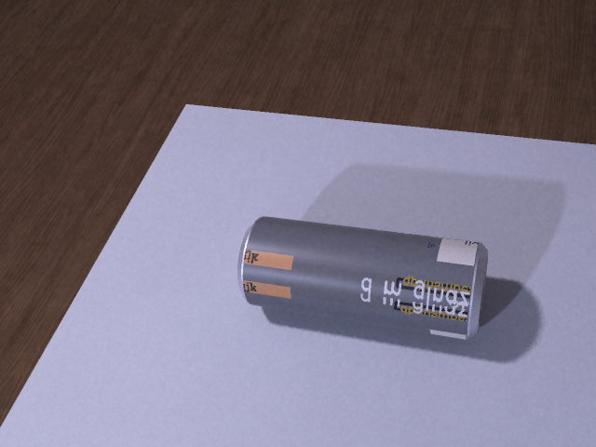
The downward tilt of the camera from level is 50 deg.
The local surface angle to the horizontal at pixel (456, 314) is 63 deg.
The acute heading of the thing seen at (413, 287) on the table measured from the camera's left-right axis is 16 deg.
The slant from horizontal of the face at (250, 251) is 24 deg.
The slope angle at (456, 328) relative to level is 84 deg.
